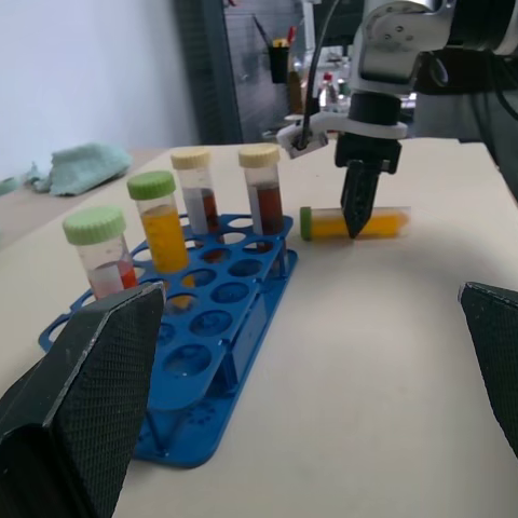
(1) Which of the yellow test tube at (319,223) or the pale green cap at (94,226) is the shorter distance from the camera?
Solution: pale green cap
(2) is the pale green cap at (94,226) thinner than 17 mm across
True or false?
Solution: False.
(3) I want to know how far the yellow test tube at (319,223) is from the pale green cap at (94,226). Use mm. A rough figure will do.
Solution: 254
